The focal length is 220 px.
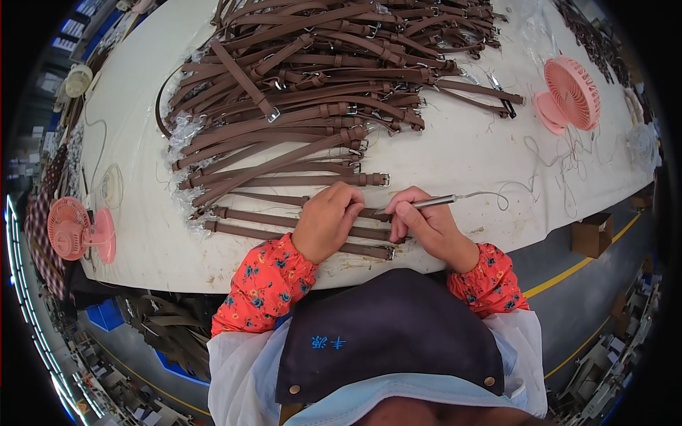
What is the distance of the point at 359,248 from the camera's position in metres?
0.327

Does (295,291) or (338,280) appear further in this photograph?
(338,280)

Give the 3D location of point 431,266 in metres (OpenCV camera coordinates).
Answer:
(0.155, 0.083, 0.324)

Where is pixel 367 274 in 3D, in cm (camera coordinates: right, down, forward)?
(4.9, 9.3, 33.6)

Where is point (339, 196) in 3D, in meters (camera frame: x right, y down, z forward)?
(0.004, -0.025, 0.278)

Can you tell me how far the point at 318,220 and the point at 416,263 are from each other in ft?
0.575

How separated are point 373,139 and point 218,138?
0.258m

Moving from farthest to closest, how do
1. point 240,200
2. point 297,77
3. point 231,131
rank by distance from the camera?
point 240,200 → point 231,131 → point 297,77

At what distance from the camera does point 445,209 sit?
9.50 inches

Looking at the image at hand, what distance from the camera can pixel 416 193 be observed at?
0.246 metres

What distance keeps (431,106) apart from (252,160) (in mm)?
322

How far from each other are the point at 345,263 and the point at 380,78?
0.297 metres

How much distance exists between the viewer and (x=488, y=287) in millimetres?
247

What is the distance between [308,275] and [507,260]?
30.5cm

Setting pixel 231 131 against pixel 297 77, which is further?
pixel 231 131

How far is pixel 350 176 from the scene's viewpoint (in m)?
0.328

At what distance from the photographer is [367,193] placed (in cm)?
33.3

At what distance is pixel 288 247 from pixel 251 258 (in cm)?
6.3

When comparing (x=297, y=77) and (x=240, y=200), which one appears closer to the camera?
(x=297, y=77)

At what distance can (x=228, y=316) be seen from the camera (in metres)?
0.280

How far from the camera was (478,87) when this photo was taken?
284 millimetres

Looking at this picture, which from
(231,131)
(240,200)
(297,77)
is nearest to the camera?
(297,77)

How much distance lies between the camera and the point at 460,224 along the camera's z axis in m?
0.319
